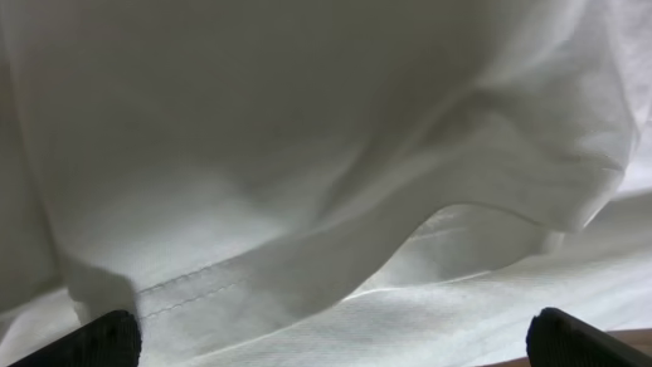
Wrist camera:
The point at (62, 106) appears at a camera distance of 8.2 centimetres.
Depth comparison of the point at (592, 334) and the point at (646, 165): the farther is the point at (646, 165).
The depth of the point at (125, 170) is 9.0 centimetres.
